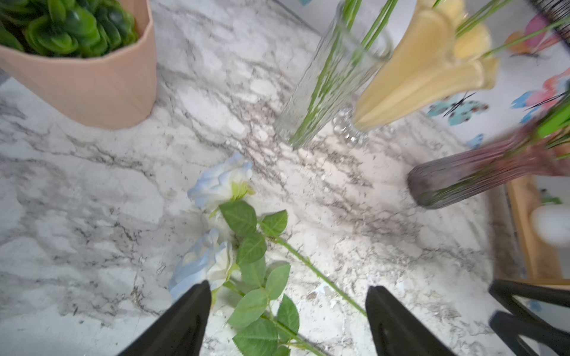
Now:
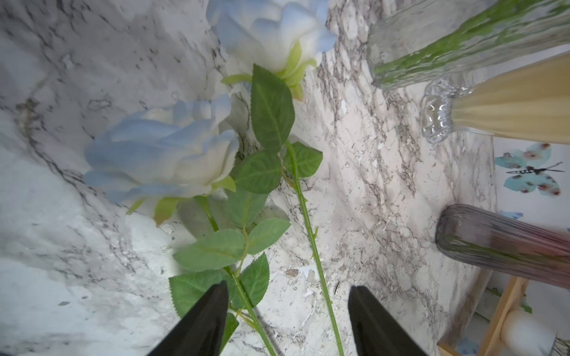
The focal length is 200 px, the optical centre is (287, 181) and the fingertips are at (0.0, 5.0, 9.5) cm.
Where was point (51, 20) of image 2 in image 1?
[129, 247]
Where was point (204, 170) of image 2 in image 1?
[220, 268]
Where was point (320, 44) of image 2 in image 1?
[243, 174]
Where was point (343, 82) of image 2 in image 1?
[274, 164]
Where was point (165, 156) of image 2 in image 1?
[201, 274]
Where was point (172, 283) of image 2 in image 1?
[236, 341]
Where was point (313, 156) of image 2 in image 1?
[280, 216]
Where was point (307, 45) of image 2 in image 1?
[238, 178]
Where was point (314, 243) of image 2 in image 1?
[314, 267]
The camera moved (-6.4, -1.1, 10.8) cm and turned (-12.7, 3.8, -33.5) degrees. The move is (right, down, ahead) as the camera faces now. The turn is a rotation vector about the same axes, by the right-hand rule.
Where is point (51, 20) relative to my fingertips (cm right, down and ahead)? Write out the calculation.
Same point in image 1: (129, 247)
Lens distortion: small, but non-square pixels can throw off triangulation
Estimated depth ≈ 10.8 cm
Right of the camera ≈ -12.7 cm
Down from the camera ≈ -8.1 cm
Offset = (right, down, depth) - fingertips = (-12.7, -8.1, 10.8) - (0.0, 5.0, 9.5) = (-12.7, -13.1, 1.3) cm
Would closing now pinch that exact spot? no
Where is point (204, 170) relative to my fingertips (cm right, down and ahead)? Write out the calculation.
Same point in image 1: (220, 268)
Lens distortion: small, but non-square pixels can throw off triangulation
Estimated depth ≈ 9.9 cm
Right of the camera = (x - centre x) × depth / focal length = (204 - 287) × 9.9 / 200 = -4.1 cm
Down from the camera = (y - centre y) × depth / focal length = (170 - 181) × 9.9 / 200 = -0.5 cm
Offset = (right, down, depth) - fingertips = (-4.1, -0.5, 9.9) - (0.0, 5.0, 9.5) = (-4.1, -5.5, 0.4) cm
Would closing now pinch that exact spot? no
